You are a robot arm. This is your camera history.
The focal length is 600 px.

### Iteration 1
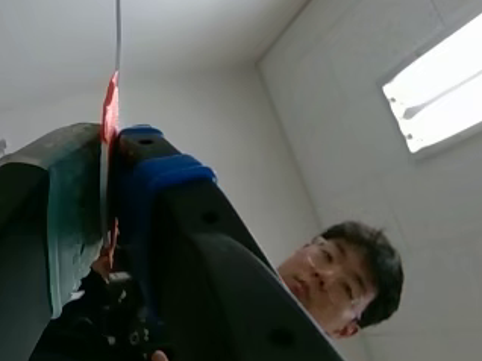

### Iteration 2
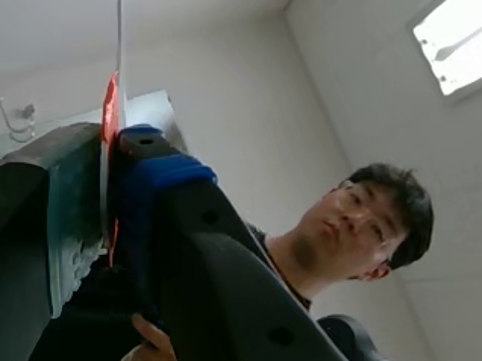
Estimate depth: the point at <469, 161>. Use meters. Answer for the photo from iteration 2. It's roughly 2.04 metres from the lens.
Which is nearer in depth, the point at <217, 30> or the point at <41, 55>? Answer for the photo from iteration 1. Pretty sure it's the point at <41, 55>.
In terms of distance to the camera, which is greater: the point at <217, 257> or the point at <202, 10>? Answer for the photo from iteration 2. The point at <202, 10> is further.
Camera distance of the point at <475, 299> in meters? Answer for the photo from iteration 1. I'd say 2.03 metres.
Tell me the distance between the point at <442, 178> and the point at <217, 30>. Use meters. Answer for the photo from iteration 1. ~1.03 metres
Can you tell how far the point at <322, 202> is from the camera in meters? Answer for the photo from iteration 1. The camera is 2.74 metres from the point at <322, 202>.
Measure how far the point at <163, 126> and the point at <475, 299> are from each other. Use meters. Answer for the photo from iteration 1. About 1.45 metres, straight-line.
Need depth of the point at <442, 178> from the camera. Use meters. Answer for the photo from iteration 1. Maybe 2.00 metres.
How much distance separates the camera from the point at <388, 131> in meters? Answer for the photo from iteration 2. It's 2.40 metres away.
